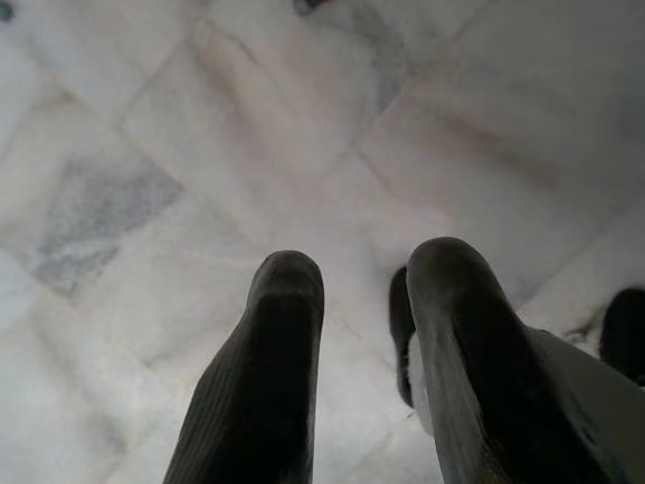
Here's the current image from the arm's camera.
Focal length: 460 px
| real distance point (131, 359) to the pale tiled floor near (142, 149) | 31.2 cm. |
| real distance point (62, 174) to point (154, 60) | 21.9 cm. |
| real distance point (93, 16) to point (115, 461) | 66.6 cm. |
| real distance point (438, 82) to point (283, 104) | 21.9 cm. |
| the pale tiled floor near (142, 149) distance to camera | 67.3 cm. |
